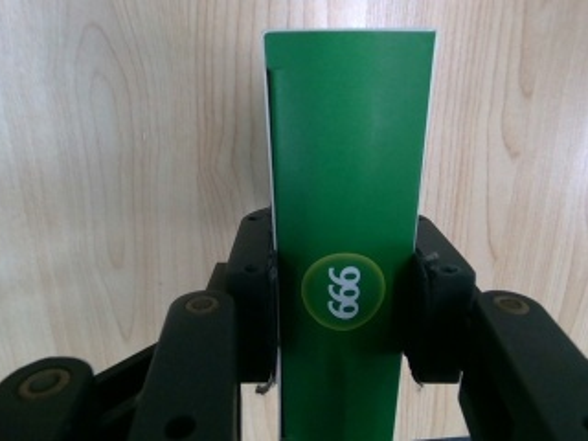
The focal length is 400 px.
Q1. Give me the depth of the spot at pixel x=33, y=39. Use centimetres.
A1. 18.6 cm.

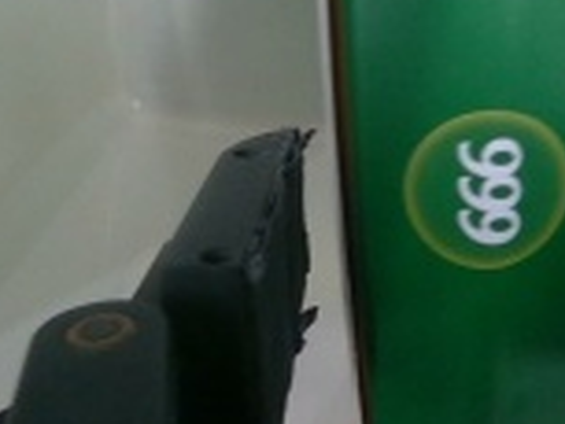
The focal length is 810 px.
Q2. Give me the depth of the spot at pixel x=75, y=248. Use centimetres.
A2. 17.4 cm.

